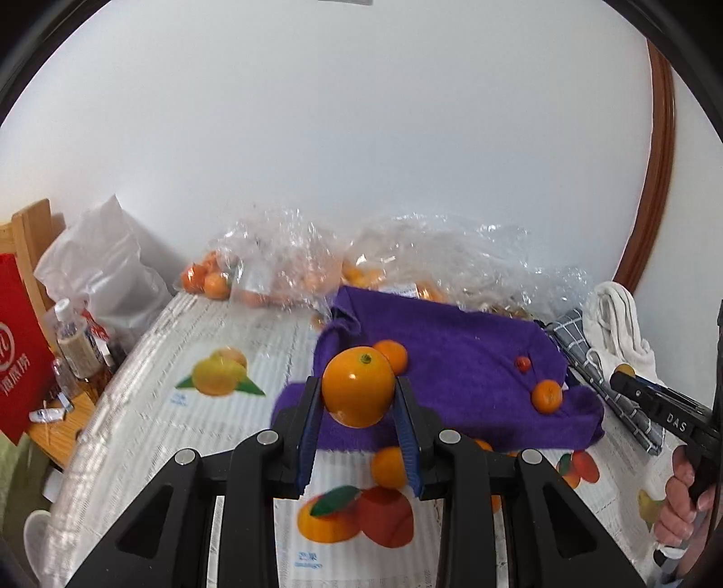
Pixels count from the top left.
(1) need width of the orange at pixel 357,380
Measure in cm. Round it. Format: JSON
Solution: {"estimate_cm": 3}
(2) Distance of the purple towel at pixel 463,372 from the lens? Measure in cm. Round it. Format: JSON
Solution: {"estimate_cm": 31}
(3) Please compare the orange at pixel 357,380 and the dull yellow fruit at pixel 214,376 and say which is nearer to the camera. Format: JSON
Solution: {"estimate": "orange"}
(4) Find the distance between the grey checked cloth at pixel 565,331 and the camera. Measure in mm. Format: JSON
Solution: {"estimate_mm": 392}
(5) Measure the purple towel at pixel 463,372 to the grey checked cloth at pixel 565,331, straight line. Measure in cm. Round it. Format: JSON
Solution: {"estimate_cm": 26}
